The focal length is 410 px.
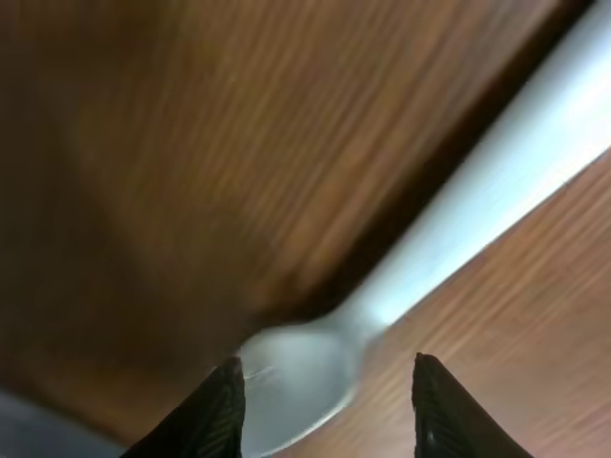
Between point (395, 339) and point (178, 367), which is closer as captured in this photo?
point (395, 339)

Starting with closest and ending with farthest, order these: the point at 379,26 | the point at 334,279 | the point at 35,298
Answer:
the point at 379,26, the point at 334,279, the point at 35,298

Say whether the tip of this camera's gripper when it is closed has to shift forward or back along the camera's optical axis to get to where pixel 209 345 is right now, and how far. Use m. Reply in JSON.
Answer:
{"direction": "forward", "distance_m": 0.031}

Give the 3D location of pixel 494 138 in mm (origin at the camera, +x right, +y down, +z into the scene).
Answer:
(39, -19, 83)

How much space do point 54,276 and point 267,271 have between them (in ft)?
0.222

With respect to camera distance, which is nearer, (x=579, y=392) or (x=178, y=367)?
(x=579, y=392)

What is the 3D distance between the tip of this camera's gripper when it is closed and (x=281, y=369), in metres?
0.028

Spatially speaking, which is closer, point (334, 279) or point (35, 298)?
point (334, 279)

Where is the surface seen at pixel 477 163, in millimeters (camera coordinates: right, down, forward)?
(36, -14, 85)

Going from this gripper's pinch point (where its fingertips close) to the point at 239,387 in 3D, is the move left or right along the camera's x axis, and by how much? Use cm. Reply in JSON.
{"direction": "left", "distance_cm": 1.7}

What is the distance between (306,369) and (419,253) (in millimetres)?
49

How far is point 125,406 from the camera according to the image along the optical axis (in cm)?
14.7

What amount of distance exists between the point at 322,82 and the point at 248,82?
0.016 m

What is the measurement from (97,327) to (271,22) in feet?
0.347

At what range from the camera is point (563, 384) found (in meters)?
0.108

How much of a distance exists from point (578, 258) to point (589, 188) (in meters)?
0.017

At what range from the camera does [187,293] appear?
0.390 ft

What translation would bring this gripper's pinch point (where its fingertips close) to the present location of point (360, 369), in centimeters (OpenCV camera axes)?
(1.3, 0.6, 2.4)

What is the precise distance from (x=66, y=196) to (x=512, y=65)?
0.112 meters

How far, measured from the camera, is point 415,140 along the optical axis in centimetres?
8.9

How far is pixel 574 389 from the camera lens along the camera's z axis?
10.8 centimetres

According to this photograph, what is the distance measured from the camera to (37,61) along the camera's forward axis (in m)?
0.097

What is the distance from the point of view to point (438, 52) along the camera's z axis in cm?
8.1

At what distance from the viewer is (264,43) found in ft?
0.283

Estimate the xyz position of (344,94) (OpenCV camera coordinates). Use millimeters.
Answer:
(8, -29, 88)

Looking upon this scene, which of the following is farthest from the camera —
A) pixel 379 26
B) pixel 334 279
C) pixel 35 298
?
pixel 35 298

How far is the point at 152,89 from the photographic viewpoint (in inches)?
3.74
